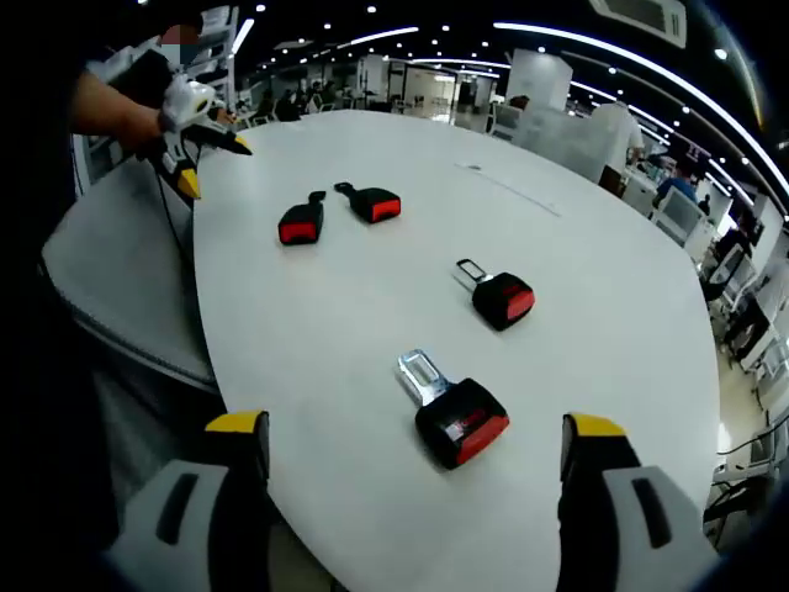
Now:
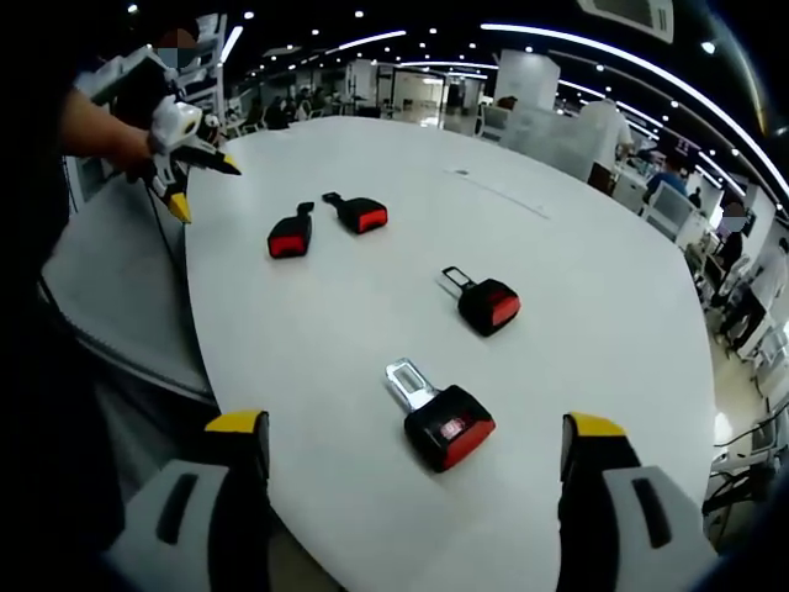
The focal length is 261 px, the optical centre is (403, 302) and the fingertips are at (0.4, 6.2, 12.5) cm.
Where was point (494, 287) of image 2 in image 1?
[509, 281]
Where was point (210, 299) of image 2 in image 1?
[216, 285]
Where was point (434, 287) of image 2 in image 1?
[448, 280]
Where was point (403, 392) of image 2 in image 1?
[415, 385]
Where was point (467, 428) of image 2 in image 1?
[482, 424]
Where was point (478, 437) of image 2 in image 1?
[492, 433]
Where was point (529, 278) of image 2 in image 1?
[542, 272]
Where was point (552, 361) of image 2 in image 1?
[565, 358]
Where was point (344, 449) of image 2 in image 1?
[352, 442]
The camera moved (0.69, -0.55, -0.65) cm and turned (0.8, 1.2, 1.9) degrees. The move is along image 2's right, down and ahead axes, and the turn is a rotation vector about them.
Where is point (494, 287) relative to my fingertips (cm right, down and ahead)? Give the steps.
Match in image 1: (509, 281)
Lens distortion: small
Corrected for the turn = (509, 281) rotated by (-0.8, -1.2, -1.9) degrees = (502, 281)
Disparity in x = 502 - 494 = 8 px, too small to triangulate
Estimated depth ≈ 24.0 cm
Right of the camera ≈ 8.8 cm
Down from the camera ≈ -1.4 cm
From the fingertips = (right, down, depth) - fingertips = (8.8, -1.4, 24.0) - (0.4, 6.2, 12.5) = (8.4, -7.6, 11.5) cm
Would the fingertips close on that exact spot? no
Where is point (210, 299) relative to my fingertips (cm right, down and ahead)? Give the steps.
Match in image 1: (216, 285)
Lens distortion: too large to triangulate
Estimated depth ≈ 24.4 cm
Right of the camera ≈ -22.6 cm
Down from the camera ≈ -0.4 cm
From the fingertips = (right, down, depth) - fingertips = (-22.6, -0.4, 24.4) - (0.4, 6.2, 12.5) = (-23.0, -6.6, 11.9) cm
Would the fingertips close on that exact spot? no
